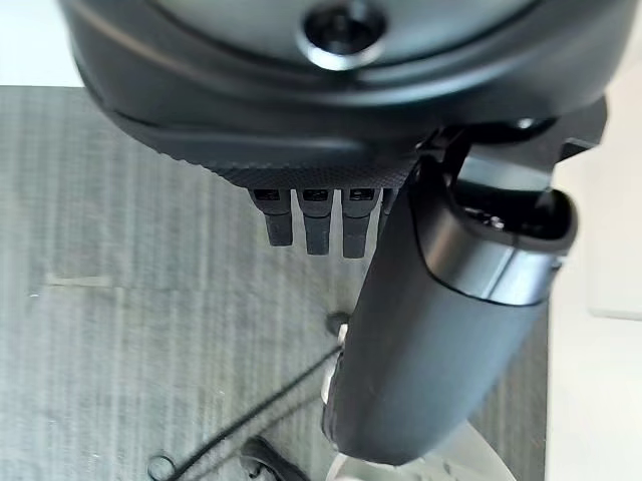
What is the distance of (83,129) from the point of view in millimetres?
596

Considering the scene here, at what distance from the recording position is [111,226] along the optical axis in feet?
1.958

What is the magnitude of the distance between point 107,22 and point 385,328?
6.6cm

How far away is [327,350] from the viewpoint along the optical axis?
0.609m

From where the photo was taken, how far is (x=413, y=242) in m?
0.055

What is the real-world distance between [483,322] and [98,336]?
741mm

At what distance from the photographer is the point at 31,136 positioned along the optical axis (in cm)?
58.8

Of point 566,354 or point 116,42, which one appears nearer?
point 116,42

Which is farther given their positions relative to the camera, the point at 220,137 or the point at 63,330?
the point at 63,330

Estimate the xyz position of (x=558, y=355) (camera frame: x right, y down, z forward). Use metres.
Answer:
(0.424, 0.196, 0.588)

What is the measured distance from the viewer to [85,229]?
0.593 meters

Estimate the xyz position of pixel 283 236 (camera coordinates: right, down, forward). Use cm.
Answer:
(-3.3, -1.0, 18.5)

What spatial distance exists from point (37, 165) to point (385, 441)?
815 millimetres

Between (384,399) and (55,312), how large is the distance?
2.503 ft

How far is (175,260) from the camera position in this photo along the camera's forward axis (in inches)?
23.76

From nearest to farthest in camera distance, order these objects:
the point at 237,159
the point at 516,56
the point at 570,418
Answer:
the point at 516,56 < the point at 237,159 < the point at 570,418

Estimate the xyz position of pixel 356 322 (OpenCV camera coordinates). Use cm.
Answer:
(0.5, 1.7, 7.3)

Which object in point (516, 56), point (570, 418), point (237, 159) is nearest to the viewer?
point (516, 56)

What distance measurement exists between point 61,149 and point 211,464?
681mm

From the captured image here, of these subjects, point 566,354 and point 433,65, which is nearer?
point 433,65

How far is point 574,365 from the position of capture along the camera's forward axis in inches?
21.74

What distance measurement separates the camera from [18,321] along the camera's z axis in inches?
22.86

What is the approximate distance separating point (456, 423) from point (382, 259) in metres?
0.040
